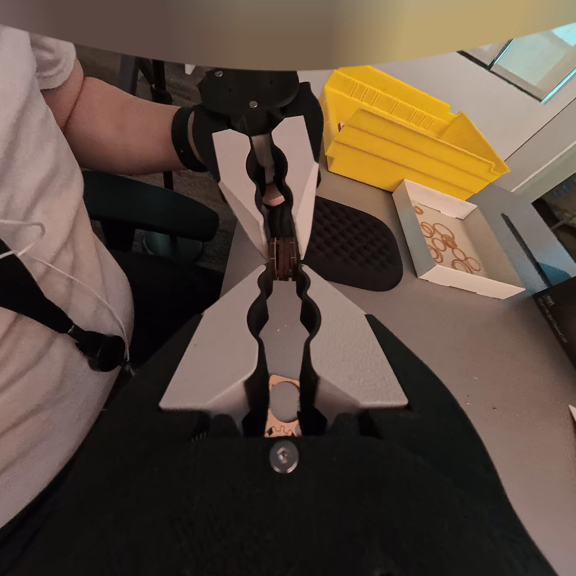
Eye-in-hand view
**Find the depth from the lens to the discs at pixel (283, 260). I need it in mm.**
142 mm

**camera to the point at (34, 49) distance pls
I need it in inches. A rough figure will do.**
8 in

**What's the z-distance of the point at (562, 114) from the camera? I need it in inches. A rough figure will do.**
93 in

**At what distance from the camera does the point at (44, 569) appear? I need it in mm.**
40 mm

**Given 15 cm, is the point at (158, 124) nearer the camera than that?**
no

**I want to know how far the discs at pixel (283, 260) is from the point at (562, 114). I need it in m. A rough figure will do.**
3.87 m

